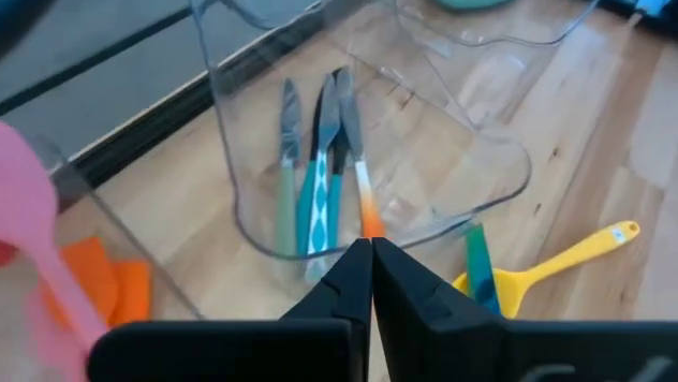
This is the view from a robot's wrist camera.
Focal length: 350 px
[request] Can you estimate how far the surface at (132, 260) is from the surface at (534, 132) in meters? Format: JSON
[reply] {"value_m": 0.385}
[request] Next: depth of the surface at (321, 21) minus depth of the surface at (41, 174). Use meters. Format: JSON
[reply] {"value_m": 0.245}
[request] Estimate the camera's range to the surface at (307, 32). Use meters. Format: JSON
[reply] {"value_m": 0.410}
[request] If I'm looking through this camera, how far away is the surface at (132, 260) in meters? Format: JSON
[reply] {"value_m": 0.254}
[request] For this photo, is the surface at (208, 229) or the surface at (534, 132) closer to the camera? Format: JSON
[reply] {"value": "surface at (208, 229)"}
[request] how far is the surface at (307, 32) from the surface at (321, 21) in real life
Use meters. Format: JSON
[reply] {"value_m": 0.027}
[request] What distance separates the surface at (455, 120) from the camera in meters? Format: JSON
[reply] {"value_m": 0.358}
